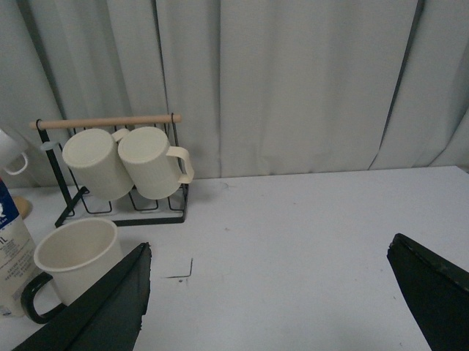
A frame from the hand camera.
sideways offset of the cup at 82,250 from fingertips = Left: 21.5 centimeters.
sideways offset of the small white mug at 90,155 from fingertips = Left: 21.1 centimeters.
gripper approach distance the cup at 82,250 = 21.4 centimeters.
Fingers up or down in cam image for the cup at 82,250 = Down.
